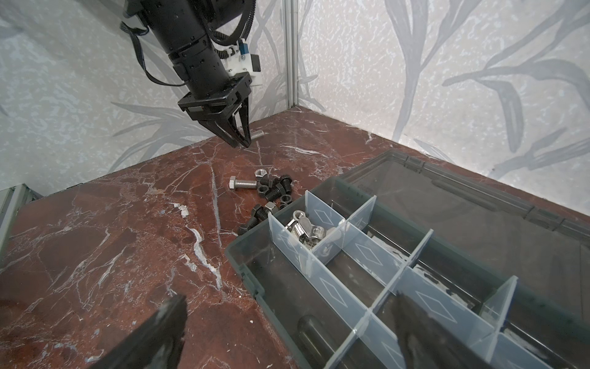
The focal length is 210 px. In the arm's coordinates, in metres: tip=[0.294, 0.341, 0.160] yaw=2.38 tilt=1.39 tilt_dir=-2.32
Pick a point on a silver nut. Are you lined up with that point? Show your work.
Silver nut: at (261, 172)
Where the gripper would land, going straight down: below the image
Offset right in the image ~ -0.054 m
Offset up in the image ~ 0.305 m
Image right, in the arm's axes = (cos(yaw), sin(yaw)) = (cos(2.38), sin(2.38)) = (-0.724, 0.690)
Image up, in the arm's axes = (-sin(yaw), cos(yaw)) = (-0.690, -0.724)
Move = offset right * image right + offset up * image up = -0.054 * (-0.724, 0.690) + 0.305 * (-0.690, -0.724) = (-0.171, -0.258) m
New position = tip + move = (0.294, 0.341) + (-0.171, -0.258) = (0.123, 0.083) m
Length of the move = sqrt((-0.171)**2 + (-0.258)**2) = 0.310 m
Lined up (within 0.02 m)? 0.310 >= 0.02, so no
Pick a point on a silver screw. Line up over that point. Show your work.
Silver screw: at (236, 183)
Where the gripper would land, going straight down: below the image
Offset right in the image ~ -0.095 m
Offset up in the image ~ 0.267 m
Image right, in the arm's axes = (cos(yaw), sin(yaw)) = (cos(2.38), sin(2.38)) = (-0.724, 0.690)
Image up, in the arm's axes = (-sin(yaw), cos(yaw)) = (-0.690, -0.724)
Move = offset right * image right + offset up * image up = -0.095 * (-0.724, 0.690) + 0.267 * (-0.690, -0.724) = (-0.115, -0.259) m
New position = tip + move = (0.294, 0.341) + (-0.115, -0.259) = (0.179, 0.082) m
Length of the move = sqrt((-0.115)**2 + (-0.259)**2) = 0.283 m
Already lined up (within 0.02 m)? 0.283 >= 0.02, so no
